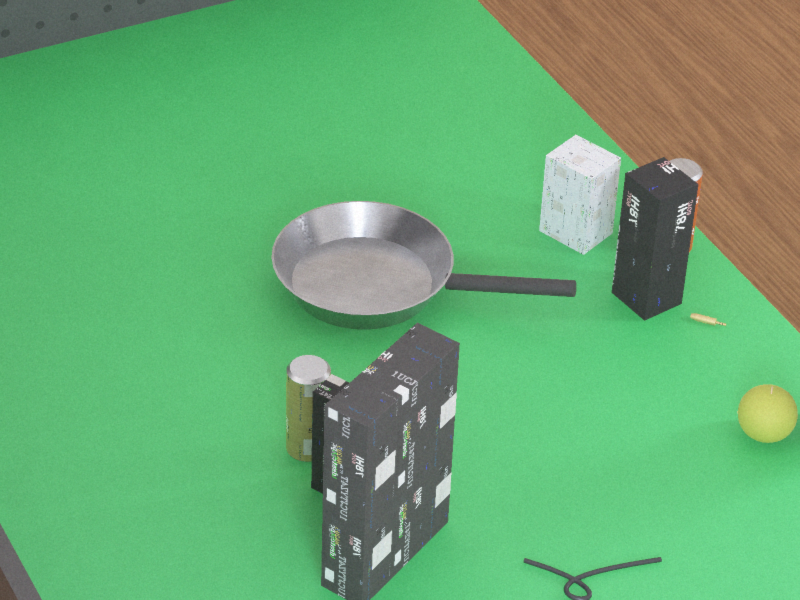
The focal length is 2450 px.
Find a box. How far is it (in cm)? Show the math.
Pixel: (654, 238)
Edges: (642, 318), (664, 157)
Size in the image = √((664 - 642)² + (318 - 157)²) = 162 px
Real size ≈ 21.7 cm
Distance = focal length × real size / size in the image = 2450 × 21.7 / 162 = 328.2 cm
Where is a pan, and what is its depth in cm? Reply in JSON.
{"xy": [378, 265], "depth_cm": 327.6}
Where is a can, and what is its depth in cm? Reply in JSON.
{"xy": [301, 403], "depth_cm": 291.9}
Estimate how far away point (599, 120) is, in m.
4.79
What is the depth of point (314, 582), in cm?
283.0
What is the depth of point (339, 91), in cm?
359.1
